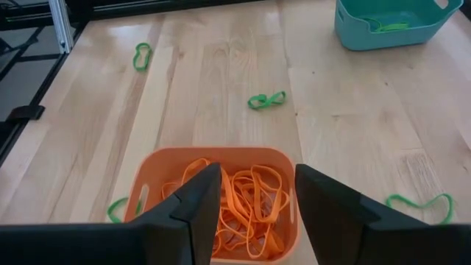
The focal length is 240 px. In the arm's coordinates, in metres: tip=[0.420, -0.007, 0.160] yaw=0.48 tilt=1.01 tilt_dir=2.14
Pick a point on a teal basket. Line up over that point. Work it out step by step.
Teal basket: at (380, 32)
Where the gripper would land: (268, 238)
Offset right in the image ~ 0.182 m
Offset up in the image ~ 0.272 m
Image right, in the arm's axes = (cos(yaw), sin(yaw)) = (cos(0.48), sin(0.48)) = (0.887, 0.462)
Image up, in the arm's axes = (-sin(yaw), cos(yaw)) = (-0.462, 0.887)
Move = offset right * image right + offset up * image up = 0.182 * (0.887, 0.462) + 0.272 * (-0.462, 0.887) = (0.036, 0.325) m
New position = tip + move = (0.420, -0.007) + (0.036, 0.325) = (0.456, 0.318) m
Length of the move = sqrt(0.036**2 + 0.325**2) = 0.327 m
Lined up before moving (within 0.02 m)? 0.327 >= 0.02, so no
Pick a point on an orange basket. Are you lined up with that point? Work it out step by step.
Orange basket: at (164, 165)
Where the gripper would land: (268, 238)
Offset right in the image ~ -0.106 m
Offset up in the image ~ 0.078 m
Image right, in the arm's axes = (cos(yaw), sin(yaw)) = (cos(0.48), sin(0.48)) = (0.887, 0.462)
Image up, in the arm's axes = (-sin(yaw), cos(yaw)) = (-0.462, 0.887)
Move = offset right * image right + offset up * image up = -0.106 * (0.887, 0.462) + 0.078 * (-0.462, 0.887) = (-0.130, 0.020) m
New position = tip + move = (0.420, -0.007) + (-0.130, 0.020) = (0.290, 0.013) m
Length of the move = sqrt((-0.130)**2 + 0.020**2) = 0.132 m
Lined up (within 0.02 m)? 0.132 >= 0.02, so no
